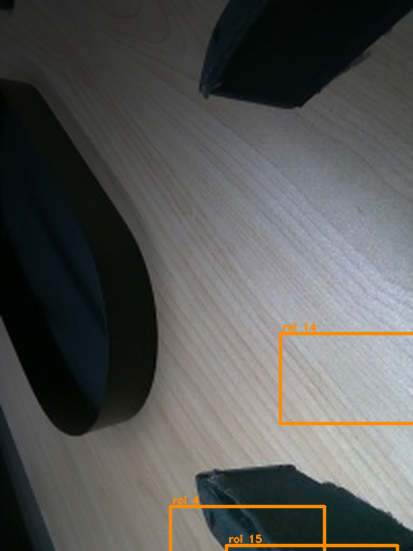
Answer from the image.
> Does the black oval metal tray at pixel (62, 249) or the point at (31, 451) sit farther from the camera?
The point at (31, 451).
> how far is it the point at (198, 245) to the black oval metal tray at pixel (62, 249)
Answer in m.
0.156 m.
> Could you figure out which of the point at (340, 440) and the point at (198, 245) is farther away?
The point at (198, 245).
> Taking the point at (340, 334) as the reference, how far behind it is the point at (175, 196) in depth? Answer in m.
0.065 m.
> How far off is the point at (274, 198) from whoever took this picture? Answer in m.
0.178 m.
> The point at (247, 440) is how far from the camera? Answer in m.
0.198 m.
